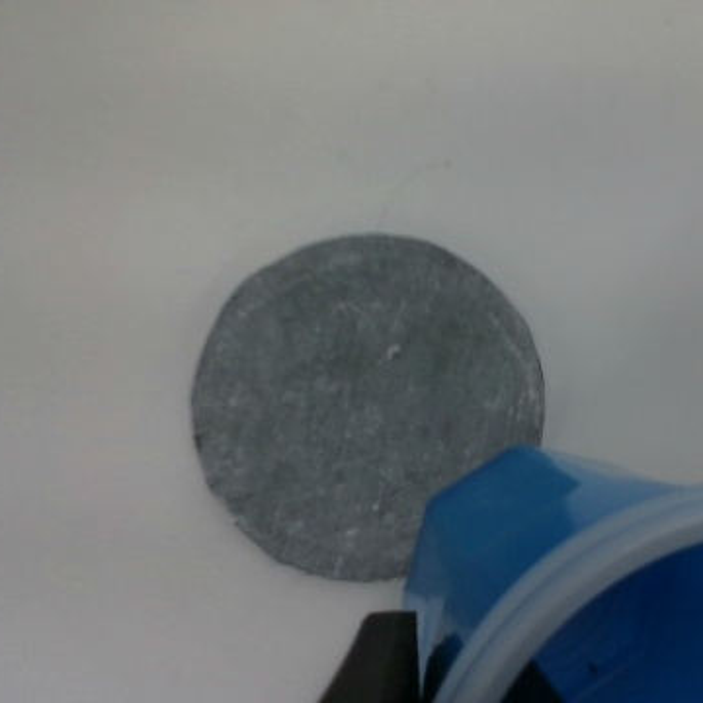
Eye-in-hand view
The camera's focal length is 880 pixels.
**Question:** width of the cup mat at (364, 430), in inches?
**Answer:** ~3 inches

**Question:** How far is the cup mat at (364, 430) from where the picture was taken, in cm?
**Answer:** ~22 centimeters

